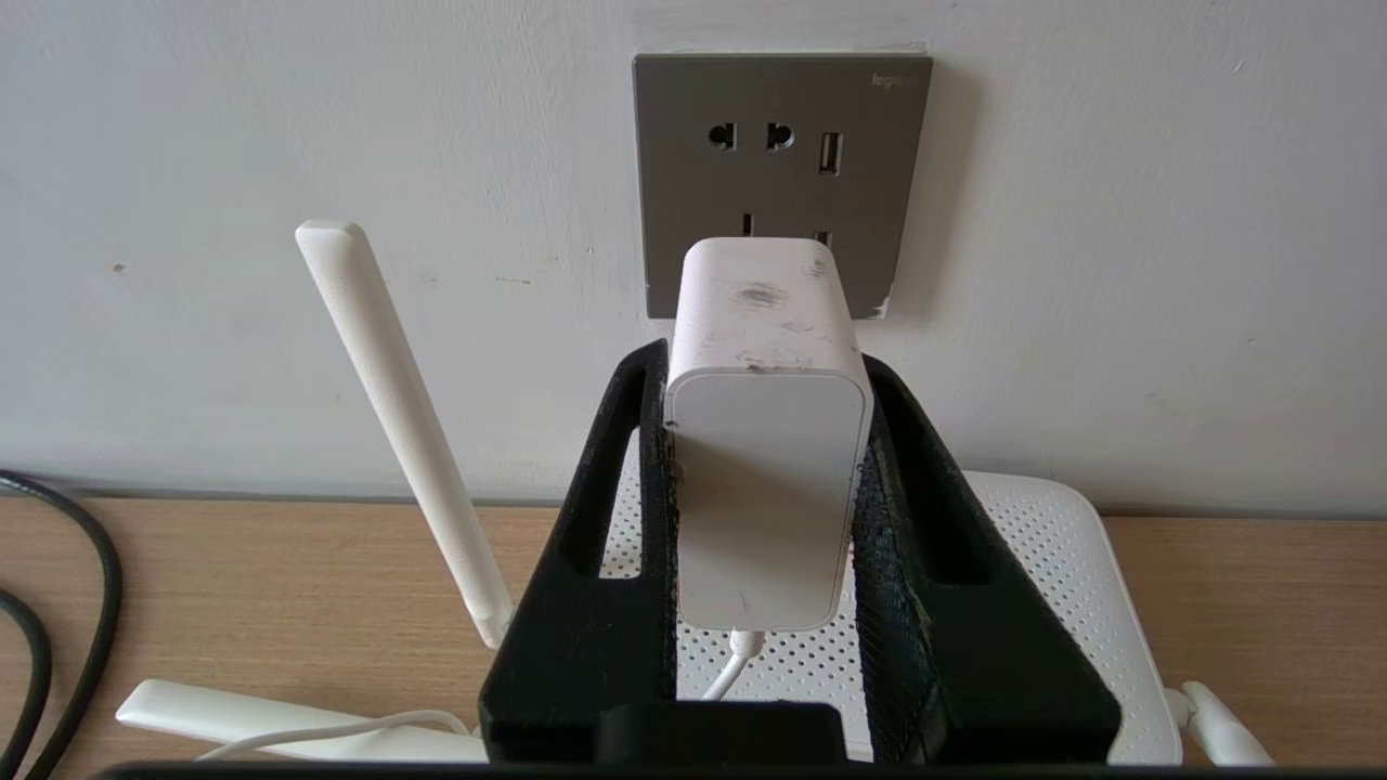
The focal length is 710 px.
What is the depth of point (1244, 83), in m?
0.20
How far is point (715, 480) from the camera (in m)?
0.11
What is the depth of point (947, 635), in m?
0.07
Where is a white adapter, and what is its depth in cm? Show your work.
Position in the image: (764, 432)
Endpoints: (672, 433), (868, 433)
Size in the image = 868 - 672 = 196 px
Actual size ≈ 2.9 cm
Distance = focal length * actual size / size in the image = 710 * 2.9 / 196 = 10.5 cm
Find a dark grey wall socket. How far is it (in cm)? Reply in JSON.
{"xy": [781, 130], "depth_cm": 20.5}
